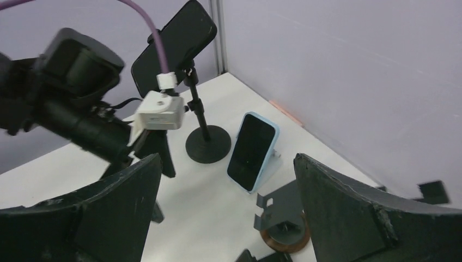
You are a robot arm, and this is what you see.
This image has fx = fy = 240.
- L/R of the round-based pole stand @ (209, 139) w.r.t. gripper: left
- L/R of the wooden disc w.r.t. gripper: right
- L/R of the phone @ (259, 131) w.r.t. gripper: right
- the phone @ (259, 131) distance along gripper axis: 19 cm
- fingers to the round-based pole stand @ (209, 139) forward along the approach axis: 26 cm
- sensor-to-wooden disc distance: 40 cm
